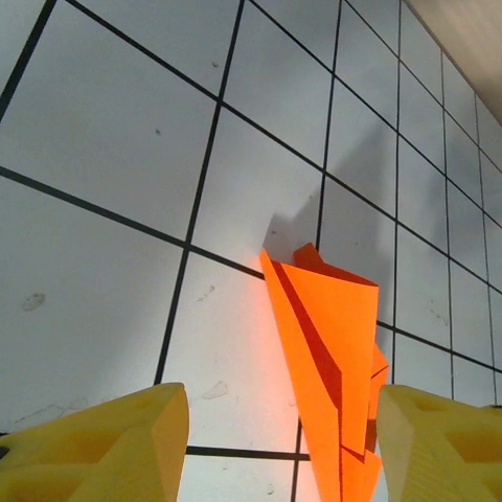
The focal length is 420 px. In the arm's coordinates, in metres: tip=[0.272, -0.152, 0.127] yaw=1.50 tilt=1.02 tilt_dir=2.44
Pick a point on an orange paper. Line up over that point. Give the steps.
Orange paper: pixel (324, 305)
Where the gripper would land: (87, 392)
Gap right in the picture ≈ 0.105 m
Gap up in the picture ≈ 0.045 m
Picture right, in the arm's axes = (cos(yaw), sin(yaw)) = (cos(1.50), sin(1.50)) = (0.071, 0.997)
Picture up, in the arm's axes = (-sin(yaw), cos(yaw)) = (-0.997, 0.071)
Move = gap right × picture right + gap up × picture up = 0.105 × (0.071, 0.997) + 0.045 × (-0.997, 0.071) = (-0.037, 0.108) m
New position = tip + move = (0.272, -0.152) + (-0.037, 0.108) = (0.235, -0.044) m
Length of the move = √((-0.037)² + 0.108²) = 0.114 m
Lined up already (within 0.02 m)? 0.114 ≥ 0.02, so no
